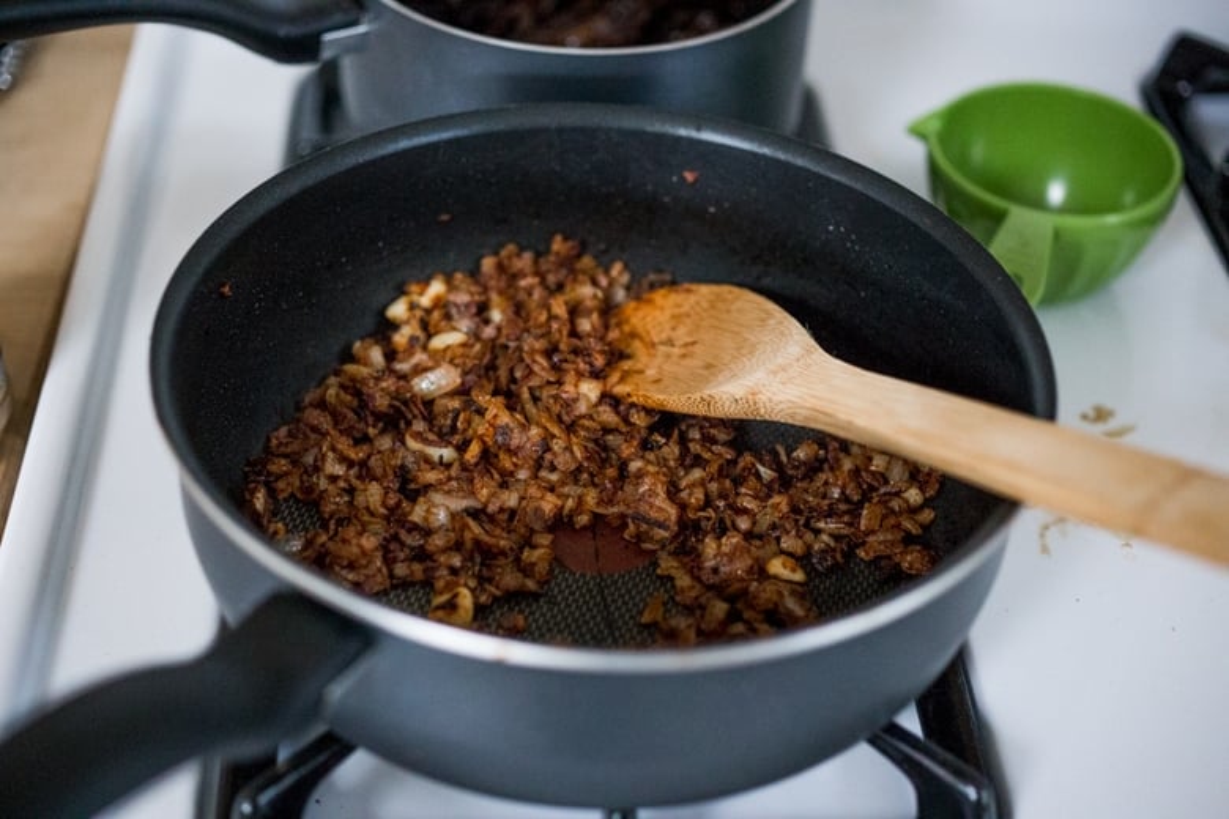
Input: Does the green bowl handle @ (1024,249) measure less than 0.5 inches from side to side? Write 1 for yes and 0 for no.
Output: 0
